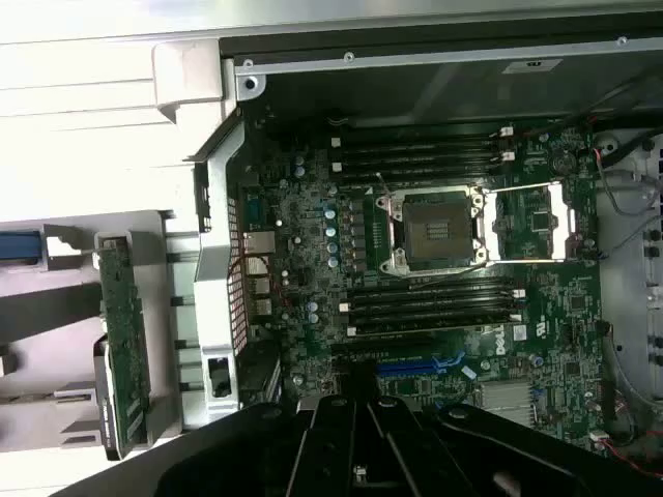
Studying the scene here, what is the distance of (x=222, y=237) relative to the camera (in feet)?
0.71

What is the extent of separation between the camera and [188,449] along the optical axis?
3.33 inches

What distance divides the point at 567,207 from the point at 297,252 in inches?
8.42

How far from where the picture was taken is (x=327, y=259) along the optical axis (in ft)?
1.16

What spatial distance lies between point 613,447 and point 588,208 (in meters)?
0.21

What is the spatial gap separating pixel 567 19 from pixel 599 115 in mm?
202

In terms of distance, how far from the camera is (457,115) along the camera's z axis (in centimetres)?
33.9

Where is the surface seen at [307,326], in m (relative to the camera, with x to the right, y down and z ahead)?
(-0.020, 0.064, 0.355)

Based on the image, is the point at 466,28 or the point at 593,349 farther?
the point at 593,349

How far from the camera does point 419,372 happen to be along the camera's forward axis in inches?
13.95

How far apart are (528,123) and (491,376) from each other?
22.3 cm

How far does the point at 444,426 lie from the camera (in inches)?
3.86

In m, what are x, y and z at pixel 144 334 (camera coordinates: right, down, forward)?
(-0.161, 0.071, 0.352)

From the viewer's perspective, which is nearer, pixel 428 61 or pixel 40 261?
pixel 428 61

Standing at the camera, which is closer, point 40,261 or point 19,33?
point 40,261

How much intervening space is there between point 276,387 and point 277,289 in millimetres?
81

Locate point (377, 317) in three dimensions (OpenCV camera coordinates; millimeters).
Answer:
(41, 55, 352)

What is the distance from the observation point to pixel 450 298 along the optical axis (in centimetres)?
35.4

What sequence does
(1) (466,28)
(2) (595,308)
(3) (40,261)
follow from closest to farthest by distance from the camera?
(1) (466,28) → (3) (40,261) → (2) (595,308)

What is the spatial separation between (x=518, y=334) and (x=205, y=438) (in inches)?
13.09

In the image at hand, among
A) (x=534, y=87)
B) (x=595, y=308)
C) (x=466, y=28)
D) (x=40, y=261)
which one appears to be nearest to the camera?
(x=466, y=28)

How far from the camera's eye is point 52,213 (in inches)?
14.46

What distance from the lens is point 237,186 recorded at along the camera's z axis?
0.32 metres
